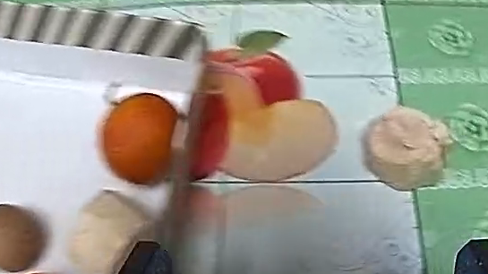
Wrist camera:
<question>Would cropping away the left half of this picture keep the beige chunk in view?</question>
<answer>yes</answer>
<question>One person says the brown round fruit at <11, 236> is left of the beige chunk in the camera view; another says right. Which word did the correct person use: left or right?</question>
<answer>left</answer>
